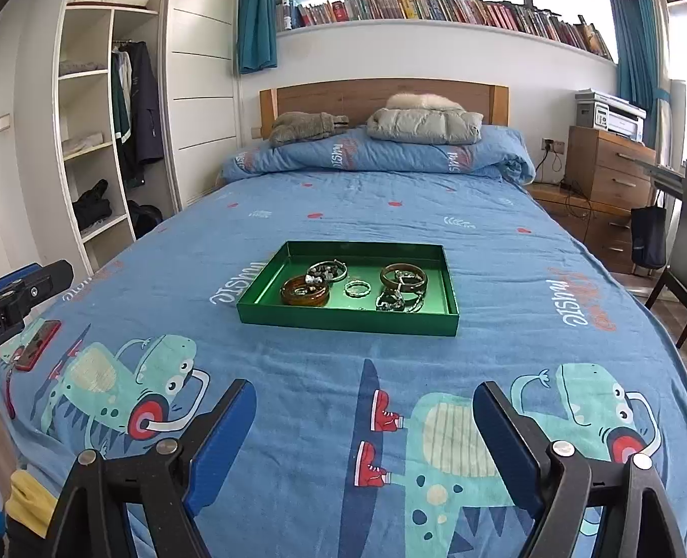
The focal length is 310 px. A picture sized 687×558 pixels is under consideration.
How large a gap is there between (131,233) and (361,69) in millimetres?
1612

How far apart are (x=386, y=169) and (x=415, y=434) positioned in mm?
1299

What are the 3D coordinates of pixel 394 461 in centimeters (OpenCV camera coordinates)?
(4.4, 16.4, 24.3)

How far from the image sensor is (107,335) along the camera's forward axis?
0.433m

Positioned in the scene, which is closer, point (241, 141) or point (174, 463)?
point (174, 463)

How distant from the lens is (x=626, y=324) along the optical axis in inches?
13.88

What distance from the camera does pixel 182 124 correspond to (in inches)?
56.09

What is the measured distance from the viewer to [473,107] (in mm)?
1533

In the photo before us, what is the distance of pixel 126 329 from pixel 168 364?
0.527 feet

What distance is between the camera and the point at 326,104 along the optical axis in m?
1.739

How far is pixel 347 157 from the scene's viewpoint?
1398 millimetres

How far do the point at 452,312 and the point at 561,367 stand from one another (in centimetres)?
16.7

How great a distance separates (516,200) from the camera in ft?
3.363

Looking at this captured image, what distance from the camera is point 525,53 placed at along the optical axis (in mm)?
1299

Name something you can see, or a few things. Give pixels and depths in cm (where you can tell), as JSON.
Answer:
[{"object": "tray", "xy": [348, 320], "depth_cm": 39.4}, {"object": "amber bangle", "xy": [306, 291]}]

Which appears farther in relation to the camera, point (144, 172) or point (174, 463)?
point (144, 172)

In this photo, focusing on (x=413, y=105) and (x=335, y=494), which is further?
(x=413, y=105)

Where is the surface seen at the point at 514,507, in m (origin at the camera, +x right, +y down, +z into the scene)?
(0.143, 0.194, 0.181)
